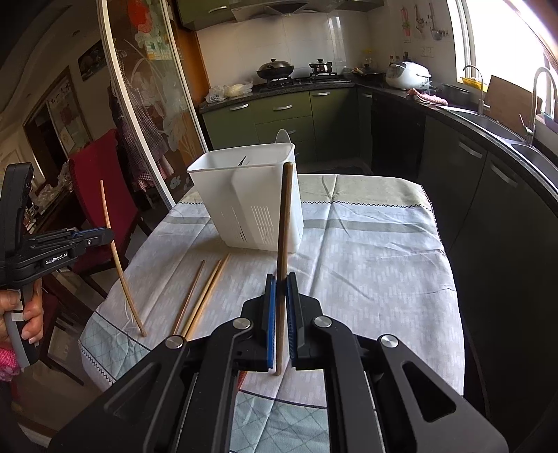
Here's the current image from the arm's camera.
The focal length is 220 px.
Which is closer to where the photo was taken from, point <381, 189> or point <191, 192>? Reply in plain English.
Point <381, 189> is the nearer one.
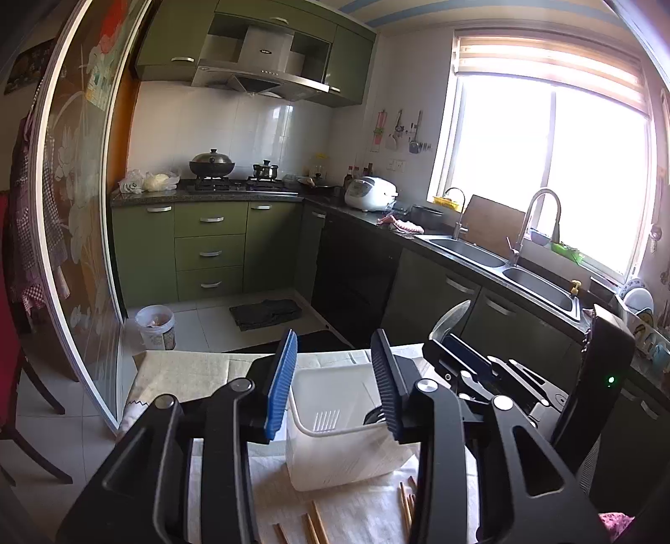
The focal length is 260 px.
Which is closer to where the photo was taken from, point <269, 491> or point <163, 319>? Reply in plain English.
Point <269, 491> is the nearer one.
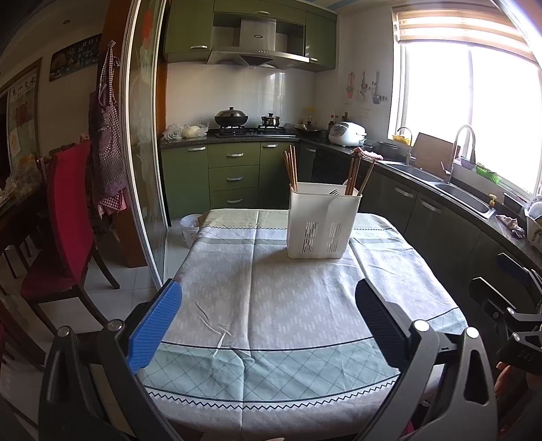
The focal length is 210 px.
Which is closer to where the photo was taken from, point <249, 302> or point <391, 329>? Reply in plain English.
Point <391, 329> is the nearer one.
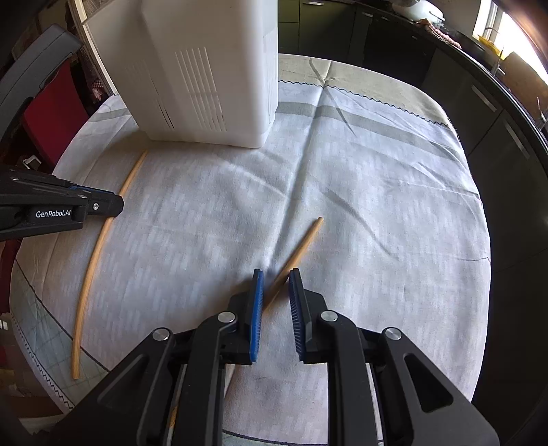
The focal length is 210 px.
Which is closer to where the photo was taken from, point <385, 332> or point <414, 181>? Reply in plain English.
Point <385, 332> is the nearer one.
